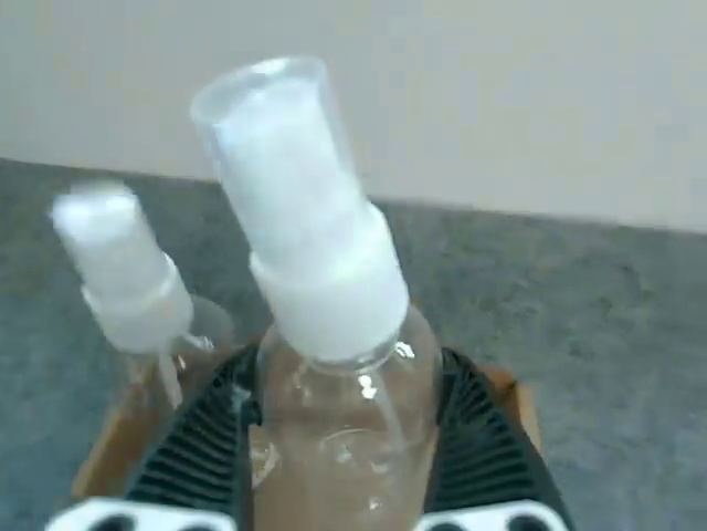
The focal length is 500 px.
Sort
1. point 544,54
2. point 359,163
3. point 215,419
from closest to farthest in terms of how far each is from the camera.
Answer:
point 215,419 < point 544,54 < point 359,163

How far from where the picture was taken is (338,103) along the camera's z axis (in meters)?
0.280

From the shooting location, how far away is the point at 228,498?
0.267 feet

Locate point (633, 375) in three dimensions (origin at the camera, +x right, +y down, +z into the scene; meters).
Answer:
(0.125, 0.051, 0.234)

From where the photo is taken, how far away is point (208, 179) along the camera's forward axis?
33.3 centimetres

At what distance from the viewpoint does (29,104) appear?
317 mm

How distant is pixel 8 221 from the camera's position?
31.1 centimetres

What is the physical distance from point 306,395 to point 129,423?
0.114m

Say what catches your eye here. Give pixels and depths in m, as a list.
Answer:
- capped bottle (331, 321): 0.092 m

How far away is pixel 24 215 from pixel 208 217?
0.117m

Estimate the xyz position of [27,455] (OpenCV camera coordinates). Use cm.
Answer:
(-14.7, 8.2, 21.6)

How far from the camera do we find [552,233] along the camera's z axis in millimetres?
293

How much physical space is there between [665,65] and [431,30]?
0.372 ft

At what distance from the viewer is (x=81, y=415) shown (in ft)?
0.746

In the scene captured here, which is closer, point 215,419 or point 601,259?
point 215,419

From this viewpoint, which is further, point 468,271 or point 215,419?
point 468,271

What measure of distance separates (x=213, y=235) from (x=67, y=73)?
0.128m

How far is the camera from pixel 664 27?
0.744 feet
